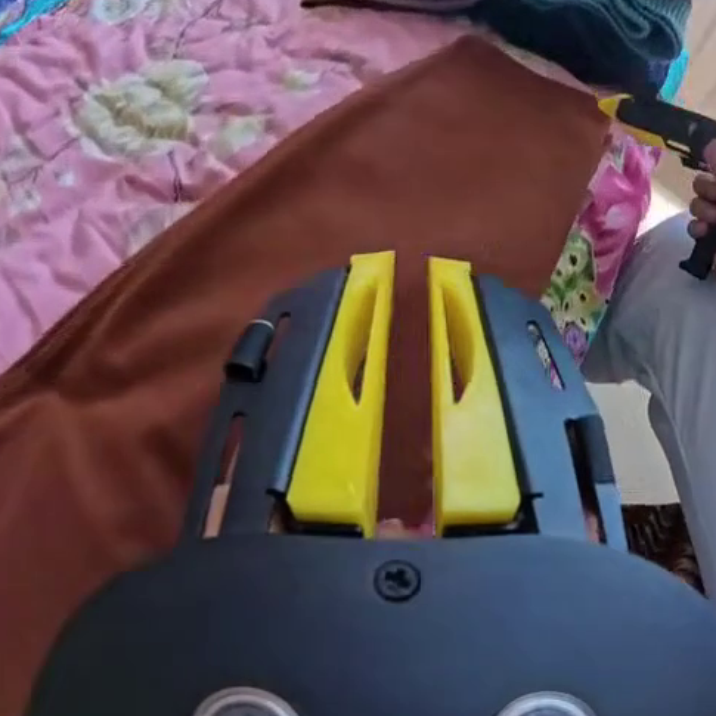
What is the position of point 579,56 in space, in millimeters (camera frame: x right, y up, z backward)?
(275, 368, -376)

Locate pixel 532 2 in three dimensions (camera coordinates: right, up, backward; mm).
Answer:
(199, 410, -336)

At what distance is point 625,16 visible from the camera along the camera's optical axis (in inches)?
11.98

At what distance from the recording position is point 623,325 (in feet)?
1.155

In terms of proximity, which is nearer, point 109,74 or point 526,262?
point 526,262

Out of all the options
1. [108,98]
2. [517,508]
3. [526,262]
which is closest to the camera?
[517,508]

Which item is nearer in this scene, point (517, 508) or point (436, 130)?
point (517, 508)

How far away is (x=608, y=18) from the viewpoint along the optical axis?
31.2 cm

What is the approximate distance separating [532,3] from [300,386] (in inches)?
20.88

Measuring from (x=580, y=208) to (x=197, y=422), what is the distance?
369 mm

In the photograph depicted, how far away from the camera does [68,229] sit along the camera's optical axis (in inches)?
12.28

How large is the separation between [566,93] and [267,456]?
0.482 m

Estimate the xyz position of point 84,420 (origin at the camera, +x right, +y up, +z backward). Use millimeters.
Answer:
(-172, -47, -238)

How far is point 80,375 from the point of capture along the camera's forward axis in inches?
9.88

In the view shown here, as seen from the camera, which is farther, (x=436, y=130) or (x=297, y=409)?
(x=436, y=130)

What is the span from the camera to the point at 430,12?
1.407 feet

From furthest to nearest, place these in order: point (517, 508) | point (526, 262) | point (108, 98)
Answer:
point (108, 98) → point (526, 262) → point (517, 508)

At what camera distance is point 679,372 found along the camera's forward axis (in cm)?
29.1

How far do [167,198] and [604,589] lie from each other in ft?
1.217

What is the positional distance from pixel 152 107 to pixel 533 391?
45.5 cm

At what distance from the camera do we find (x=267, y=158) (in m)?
0.307

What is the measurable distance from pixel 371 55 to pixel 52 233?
1.251 ft

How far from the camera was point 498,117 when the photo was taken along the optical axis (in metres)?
0.343
